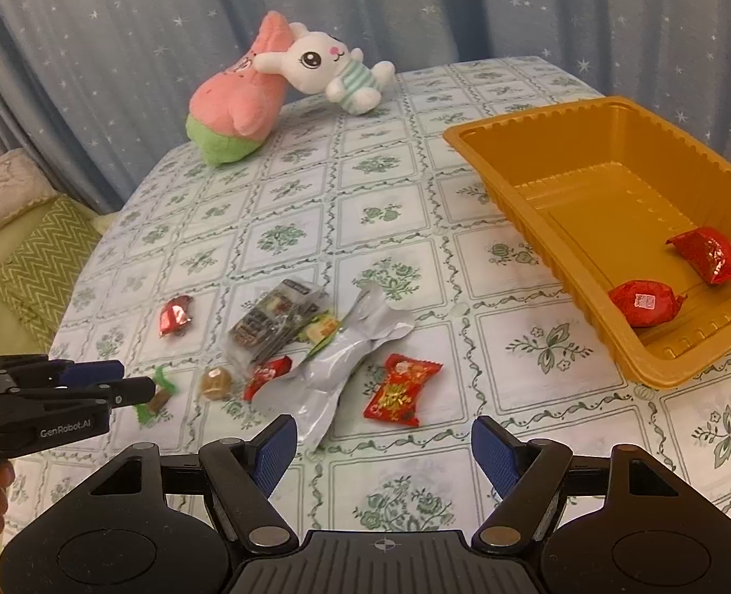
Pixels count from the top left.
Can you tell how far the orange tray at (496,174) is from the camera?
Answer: 0.253 meters
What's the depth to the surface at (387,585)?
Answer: 0.044 meters
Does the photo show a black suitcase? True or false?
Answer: false
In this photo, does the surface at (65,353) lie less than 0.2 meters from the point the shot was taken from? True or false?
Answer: false
